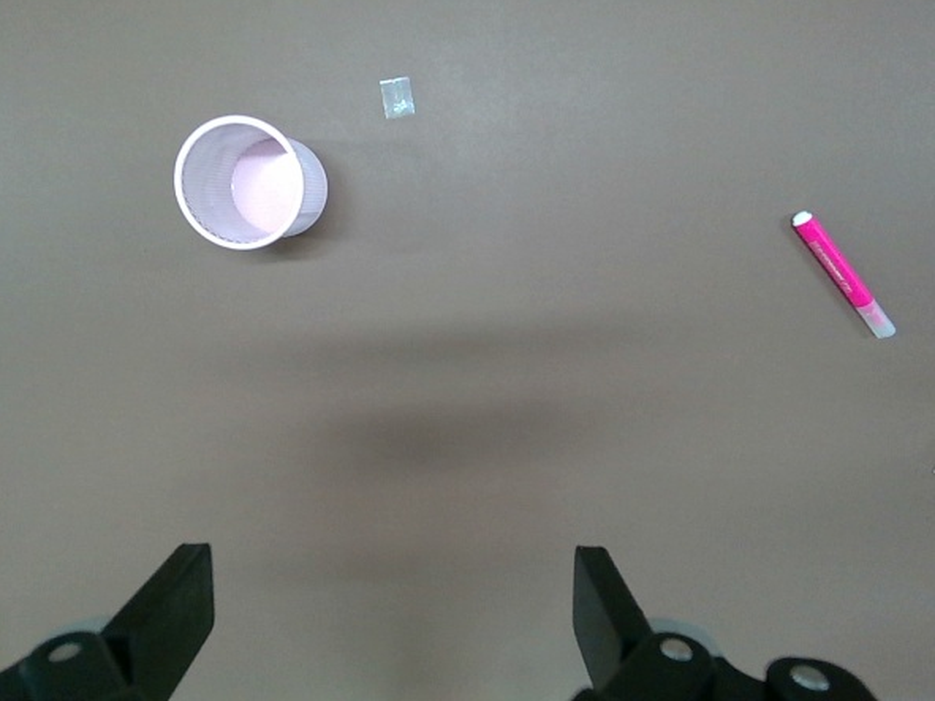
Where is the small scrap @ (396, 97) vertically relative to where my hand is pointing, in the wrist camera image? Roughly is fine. Up 22 centimetres
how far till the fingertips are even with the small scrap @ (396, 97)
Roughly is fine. 36 centimetres
